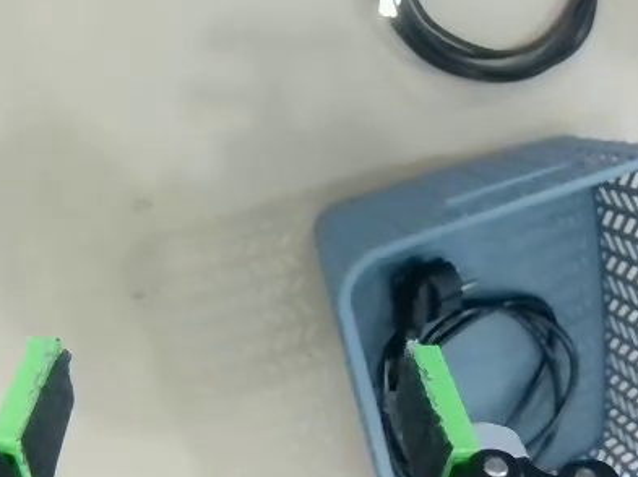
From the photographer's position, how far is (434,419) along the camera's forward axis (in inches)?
4.28

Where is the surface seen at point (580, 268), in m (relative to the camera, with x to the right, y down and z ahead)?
(0.194, 0.025, 0.409)

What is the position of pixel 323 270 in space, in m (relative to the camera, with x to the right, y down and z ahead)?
(0.003, 0.019, 0.353)

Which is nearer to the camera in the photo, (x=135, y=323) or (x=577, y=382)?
(x=135, y=323)

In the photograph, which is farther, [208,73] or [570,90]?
[570,90]

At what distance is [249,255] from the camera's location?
36.7 cm

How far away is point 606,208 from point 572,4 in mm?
143

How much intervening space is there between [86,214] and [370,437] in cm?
21.2

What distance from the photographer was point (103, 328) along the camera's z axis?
364mm

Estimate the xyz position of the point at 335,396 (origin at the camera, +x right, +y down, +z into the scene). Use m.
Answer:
(0.012, 0.111, 0.405)

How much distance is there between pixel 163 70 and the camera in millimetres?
327

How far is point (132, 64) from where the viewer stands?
32.3cm

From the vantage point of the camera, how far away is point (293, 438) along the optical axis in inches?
16.13

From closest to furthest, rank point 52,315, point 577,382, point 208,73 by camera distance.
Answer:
point 208,73 → point 52,315 → point 577,382

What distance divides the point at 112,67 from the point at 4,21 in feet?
0.250

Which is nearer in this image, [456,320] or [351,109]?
[351,109]

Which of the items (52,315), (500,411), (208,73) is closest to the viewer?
(208,73)

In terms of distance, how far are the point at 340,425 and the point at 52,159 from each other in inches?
10.52

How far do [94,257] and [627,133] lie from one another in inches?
15.00

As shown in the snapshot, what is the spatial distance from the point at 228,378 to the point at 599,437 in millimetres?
327

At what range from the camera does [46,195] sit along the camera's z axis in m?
0.335

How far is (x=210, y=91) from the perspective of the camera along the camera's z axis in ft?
1.102

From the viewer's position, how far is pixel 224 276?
368mm
